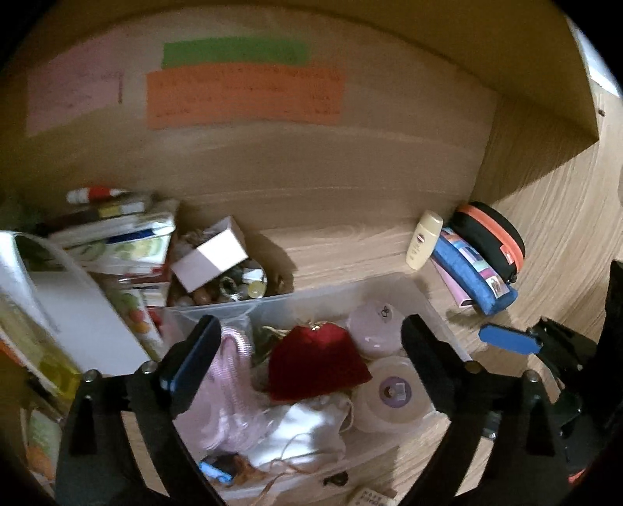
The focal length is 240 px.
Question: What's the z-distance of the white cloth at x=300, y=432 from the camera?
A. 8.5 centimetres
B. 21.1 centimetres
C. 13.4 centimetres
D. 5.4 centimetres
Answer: C. 13.4 centimetres

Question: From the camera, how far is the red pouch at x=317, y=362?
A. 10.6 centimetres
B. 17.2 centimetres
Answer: B. 17.2 centimetres

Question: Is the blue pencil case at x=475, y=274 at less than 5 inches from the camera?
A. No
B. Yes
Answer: A. No

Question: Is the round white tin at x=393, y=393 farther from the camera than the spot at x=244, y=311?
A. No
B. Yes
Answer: A. No

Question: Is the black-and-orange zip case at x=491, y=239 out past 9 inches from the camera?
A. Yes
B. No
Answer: A. Yes

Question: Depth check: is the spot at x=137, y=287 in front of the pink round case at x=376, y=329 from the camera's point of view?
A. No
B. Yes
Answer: B. Yes

